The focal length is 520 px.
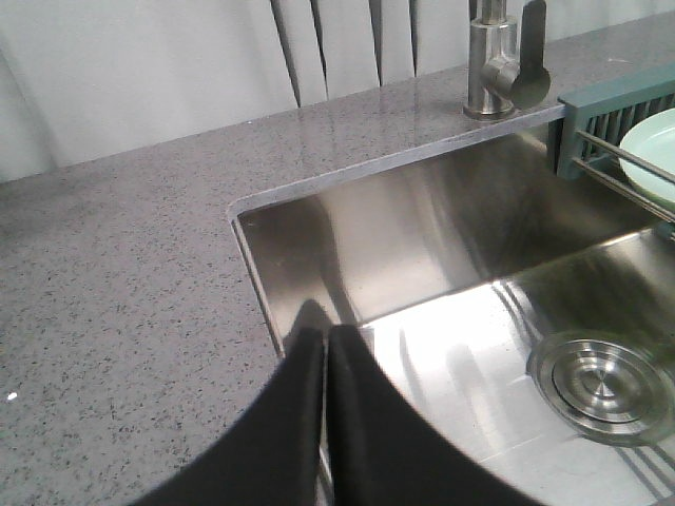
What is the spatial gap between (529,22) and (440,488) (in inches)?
18.80

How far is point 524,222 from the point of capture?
2.011ft

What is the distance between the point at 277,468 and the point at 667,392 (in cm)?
55.3

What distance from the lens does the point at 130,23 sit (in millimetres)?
573

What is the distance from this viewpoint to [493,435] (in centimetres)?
48.0

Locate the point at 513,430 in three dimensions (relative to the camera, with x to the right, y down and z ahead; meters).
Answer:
(0.173, 0.183, 0.482)

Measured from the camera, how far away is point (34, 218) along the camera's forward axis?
1.681 feet

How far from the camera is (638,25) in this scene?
73.7 centimetres

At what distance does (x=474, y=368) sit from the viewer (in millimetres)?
542

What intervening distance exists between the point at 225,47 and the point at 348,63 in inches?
5.93

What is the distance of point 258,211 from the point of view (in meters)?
0.50

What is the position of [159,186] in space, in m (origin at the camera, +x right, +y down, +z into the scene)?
(-0.168, -0.046, 0.532)

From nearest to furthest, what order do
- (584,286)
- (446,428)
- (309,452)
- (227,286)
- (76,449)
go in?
(309,452) < (76,449) < (227,286) < (446,428) < (584,286)

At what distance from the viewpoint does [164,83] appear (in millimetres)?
614

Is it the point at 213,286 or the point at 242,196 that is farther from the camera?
the point at 242,196

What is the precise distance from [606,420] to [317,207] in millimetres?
333

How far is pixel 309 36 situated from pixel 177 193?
0.25 metres

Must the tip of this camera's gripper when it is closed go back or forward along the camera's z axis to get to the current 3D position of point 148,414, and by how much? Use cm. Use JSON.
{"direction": "forward", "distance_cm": 18.0}

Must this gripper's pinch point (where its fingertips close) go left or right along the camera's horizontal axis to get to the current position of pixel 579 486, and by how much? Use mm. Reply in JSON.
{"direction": "right", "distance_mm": 210}

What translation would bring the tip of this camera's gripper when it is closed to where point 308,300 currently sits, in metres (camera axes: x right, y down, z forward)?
(-0.018, 0.046, 0.446)

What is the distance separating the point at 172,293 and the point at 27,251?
17.0 cm

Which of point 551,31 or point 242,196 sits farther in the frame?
point 551,31

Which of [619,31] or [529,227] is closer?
[529,227]

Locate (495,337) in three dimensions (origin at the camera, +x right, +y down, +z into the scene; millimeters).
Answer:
(186, 117, 572)

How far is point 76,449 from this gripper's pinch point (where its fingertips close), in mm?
233

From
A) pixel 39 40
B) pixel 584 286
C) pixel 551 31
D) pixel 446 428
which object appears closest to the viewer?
pixel 446 428

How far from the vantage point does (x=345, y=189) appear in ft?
1.70
